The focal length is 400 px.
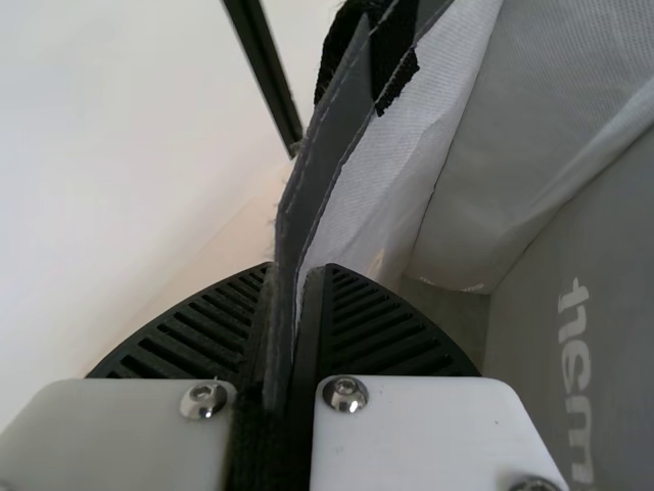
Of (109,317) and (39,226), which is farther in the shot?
(109,317)

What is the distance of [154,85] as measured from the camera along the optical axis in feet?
1.25

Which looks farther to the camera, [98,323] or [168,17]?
[98,323]

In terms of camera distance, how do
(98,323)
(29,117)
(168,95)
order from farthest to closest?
1. (98,323)
2. (168,95)
3. (29,117)

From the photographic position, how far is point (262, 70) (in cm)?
46.6

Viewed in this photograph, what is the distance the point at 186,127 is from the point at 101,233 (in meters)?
0.15

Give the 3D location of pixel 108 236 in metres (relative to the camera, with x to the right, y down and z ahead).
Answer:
(-0.238, -0.003, 0.433)

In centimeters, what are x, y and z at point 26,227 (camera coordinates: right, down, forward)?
(-27.7, -1.1, 36.3)

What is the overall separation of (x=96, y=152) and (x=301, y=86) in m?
0.27

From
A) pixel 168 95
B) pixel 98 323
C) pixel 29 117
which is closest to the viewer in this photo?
pixel 29 117

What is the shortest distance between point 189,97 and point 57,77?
123 millimetres

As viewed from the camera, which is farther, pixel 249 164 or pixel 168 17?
pixel 249 164

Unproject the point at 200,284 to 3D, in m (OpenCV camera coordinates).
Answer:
(-0.168, 0.061, 0.531)

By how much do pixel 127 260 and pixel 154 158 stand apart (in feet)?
0.43

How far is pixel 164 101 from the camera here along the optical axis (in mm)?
397

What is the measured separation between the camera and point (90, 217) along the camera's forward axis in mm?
405

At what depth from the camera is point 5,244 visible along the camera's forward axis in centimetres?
35.7

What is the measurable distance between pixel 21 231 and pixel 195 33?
247 millimetres

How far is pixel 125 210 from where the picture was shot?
0.43m

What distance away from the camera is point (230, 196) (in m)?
0.55

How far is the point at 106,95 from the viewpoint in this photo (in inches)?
13.92

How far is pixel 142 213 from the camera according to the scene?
45.0 centimetres

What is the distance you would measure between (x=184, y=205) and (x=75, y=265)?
13.5 centimetres
